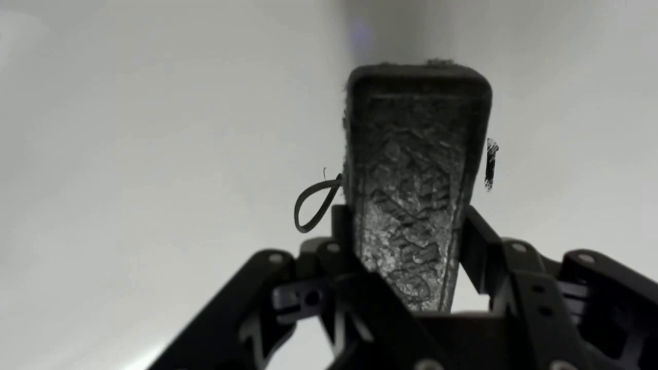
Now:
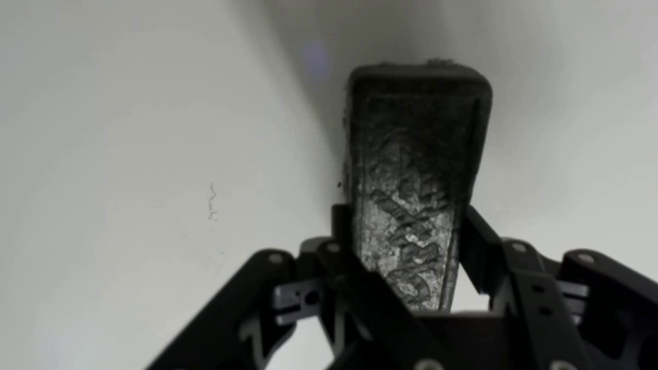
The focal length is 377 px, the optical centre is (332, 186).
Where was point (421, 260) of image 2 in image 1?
moved
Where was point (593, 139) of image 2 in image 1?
[602, 188]
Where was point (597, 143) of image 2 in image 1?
[604, 192]
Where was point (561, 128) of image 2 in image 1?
[579, 172]
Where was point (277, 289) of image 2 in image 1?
on the gripper
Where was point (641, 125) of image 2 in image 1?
[643, 186]
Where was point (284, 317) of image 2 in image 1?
on the gripper
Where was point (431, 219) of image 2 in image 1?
moved
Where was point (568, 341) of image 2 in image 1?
on the gripper
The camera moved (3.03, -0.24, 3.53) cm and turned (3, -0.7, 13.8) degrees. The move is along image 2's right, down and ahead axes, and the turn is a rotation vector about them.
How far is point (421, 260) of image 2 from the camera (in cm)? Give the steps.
Match in image 1: it moved, so can't triangulate
Depth: about 15.5 cm
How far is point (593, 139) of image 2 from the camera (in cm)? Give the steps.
Match in image 1: (602, 188)
Lens distortion: small
With the camera's turn undone = (602, 188) rotated by (-3, 0.7, -13.8) degrees = (603, 142)
Shift in x = 603 - 593 = 10 px
Pixels from centre = 603 - 332 = 271 px
Depth = (focal length * move right - pixels from centre * move ahead) / shift = (377 * 3.03 - 271 * 3.53) / 10 = (1142.31 - 956.63) / 10 = 185.68 / 10 = 18.6 cm
